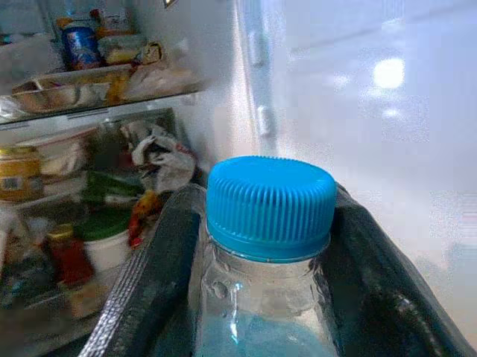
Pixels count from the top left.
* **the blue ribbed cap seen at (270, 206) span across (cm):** 3
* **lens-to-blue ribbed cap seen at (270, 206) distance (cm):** 6
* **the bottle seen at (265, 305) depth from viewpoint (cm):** 7
